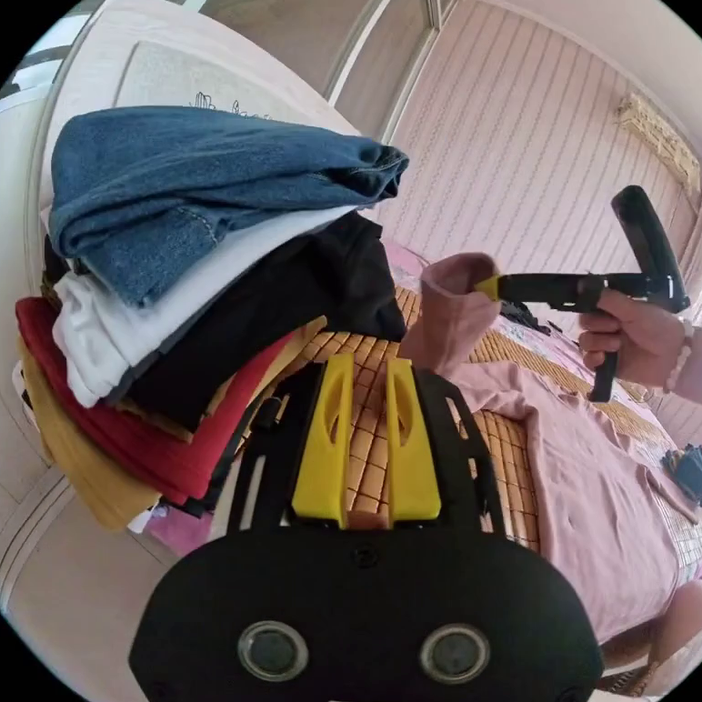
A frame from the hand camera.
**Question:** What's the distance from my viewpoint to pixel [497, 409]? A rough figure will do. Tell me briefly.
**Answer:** Estimated at 0.45 metres.

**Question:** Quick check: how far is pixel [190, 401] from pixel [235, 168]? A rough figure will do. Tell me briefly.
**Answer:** Somewhere around 0.15 metres.

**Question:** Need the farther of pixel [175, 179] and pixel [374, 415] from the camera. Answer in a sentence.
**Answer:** That would be pixel [374, 415].

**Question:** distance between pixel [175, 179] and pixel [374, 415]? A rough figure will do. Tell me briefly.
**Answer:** Just about 0.35 metres.

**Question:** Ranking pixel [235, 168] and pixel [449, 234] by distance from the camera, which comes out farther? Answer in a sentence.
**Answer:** My answer is pixel [449, 234].

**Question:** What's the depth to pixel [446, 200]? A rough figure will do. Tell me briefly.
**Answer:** Looks like 1.87 metres.

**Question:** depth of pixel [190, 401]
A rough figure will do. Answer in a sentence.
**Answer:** Pixel [190, 401] sits about 0.15 metres away.

